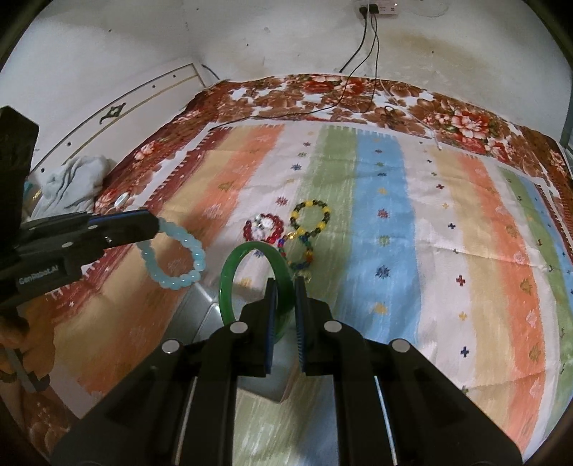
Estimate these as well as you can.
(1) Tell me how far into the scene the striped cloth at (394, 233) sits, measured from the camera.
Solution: 13.2 inches.
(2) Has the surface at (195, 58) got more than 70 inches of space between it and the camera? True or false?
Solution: False.
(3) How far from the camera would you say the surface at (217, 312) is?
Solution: 10.5 inches.
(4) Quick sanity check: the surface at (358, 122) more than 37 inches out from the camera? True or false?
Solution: False.
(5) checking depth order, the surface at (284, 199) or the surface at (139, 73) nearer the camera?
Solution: The surface at (284, 199).
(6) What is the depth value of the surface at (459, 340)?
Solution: 8.0 inches.
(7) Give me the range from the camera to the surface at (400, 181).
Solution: 16.5 inches.
